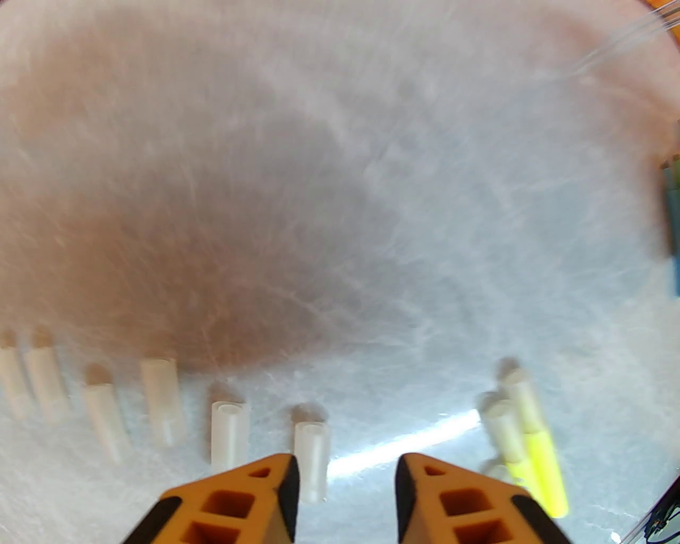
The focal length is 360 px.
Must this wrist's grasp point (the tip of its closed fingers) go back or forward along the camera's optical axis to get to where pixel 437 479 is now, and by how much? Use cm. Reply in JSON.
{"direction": "back", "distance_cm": 2.0}

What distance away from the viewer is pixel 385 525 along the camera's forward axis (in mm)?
154

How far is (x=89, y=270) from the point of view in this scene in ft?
0.420

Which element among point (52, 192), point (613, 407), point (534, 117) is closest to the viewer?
point (52, 192)

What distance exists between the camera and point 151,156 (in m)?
0.131

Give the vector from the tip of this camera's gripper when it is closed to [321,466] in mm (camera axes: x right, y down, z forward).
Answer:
(-3, 36, 55)

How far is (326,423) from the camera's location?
14.7 cm

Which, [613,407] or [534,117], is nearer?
[534,117]

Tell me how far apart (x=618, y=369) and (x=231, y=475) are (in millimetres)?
244

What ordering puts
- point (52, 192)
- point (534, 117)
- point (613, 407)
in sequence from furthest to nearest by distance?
point (613, 407) → point (534, 117) → point (52, 192)

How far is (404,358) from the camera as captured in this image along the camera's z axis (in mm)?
152

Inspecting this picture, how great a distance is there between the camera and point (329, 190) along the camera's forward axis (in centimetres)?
14.5

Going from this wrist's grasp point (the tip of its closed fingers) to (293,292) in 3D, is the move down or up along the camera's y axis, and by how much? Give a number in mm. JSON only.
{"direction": "up", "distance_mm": 43}

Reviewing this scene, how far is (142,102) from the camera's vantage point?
5.07 inches

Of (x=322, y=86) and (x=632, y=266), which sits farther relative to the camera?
(x=632, y=266)

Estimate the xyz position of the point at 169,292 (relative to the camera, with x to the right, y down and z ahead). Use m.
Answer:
(-0.070, 0.003, 0.135)

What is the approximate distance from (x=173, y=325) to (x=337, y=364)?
70mm

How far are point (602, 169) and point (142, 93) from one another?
0.270 m

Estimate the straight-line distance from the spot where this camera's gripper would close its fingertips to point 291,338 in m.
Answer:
0.059

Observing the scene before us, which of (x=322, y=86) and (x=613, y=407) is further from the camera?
(x=613, y=407)

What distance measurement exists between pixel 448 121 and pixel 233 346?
14.2cm

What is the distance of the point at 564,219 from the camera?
16.6 centimetres

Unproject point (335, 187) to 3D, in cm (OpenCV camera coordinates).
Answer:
(-0.1, -4.1, 14.5)

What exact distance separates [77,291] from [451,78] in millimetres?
208

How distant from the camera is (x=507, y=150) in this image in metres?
0.159

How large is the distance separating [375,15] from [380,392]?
0.190 metres

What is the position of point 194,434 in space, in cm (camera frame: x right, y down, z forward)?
(-6.4, 6.5, 13.8)
